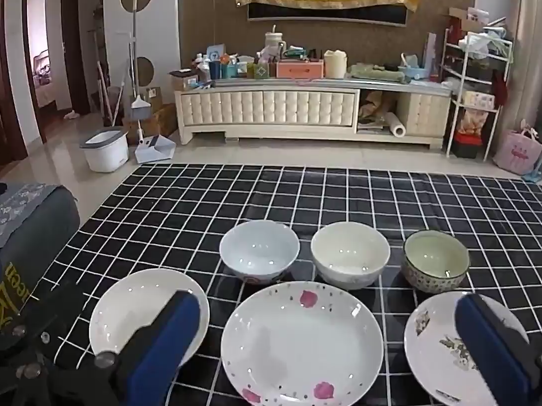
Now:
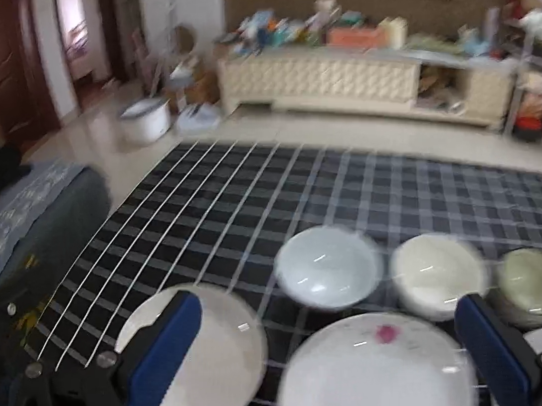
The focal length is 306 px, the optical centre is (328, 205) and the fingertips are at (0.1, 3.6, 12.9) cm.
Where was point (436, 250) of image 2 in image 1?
[351, 233]
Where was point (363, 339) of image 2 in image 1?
[288, 302]
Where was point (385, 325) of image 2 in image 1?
[306, 291]
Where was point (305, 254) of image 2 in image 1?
[241, 241]
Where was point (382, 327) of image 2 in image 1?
[304, 293]
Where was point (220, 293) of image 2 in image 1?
[172, 274]
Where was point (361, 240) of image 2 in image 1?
[288, 229]
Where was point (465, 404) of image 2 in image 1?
[380, 356]
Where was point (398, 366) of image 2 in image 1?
[318, 324]
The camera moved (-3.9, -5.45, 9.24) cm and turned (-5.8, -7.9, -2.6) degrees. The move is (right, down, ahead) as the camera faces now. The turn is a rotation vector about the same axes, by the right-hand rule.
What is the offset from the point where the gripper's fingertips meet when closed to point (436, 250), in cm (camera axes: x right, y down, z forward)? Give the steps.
Match in image 1: (351, 233)
Lens distortion: too large to triangulate
Depth ≈ 35.6 cm
Right of the camera ≈ 13.3 cm
Down from the camera ≈ 5.5 cm
Offset = (right, down, depth) - fingertips = (13.3, 5.5, 35.6) - (0.1, 3.6, 12.9) = (13.2, 1.9, 22.7) cm
Between the fingers? no
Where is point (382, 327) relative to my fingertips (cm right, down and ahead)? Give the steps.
Match in image 1: (304, 293)
Lens distortion: too large to triangulate
Depth ≈ 29.9 cm
Right of the camera ≈ 5.7 cm
Down from the camera ≈ 12.8 cm
Offset = (right, down, depth) - fingertips = (5.7, 12.8, 29.9) - (0.1, 3.6, 12.9) = (5.6, 9.2, 17.0) cm
Between the fingers? no
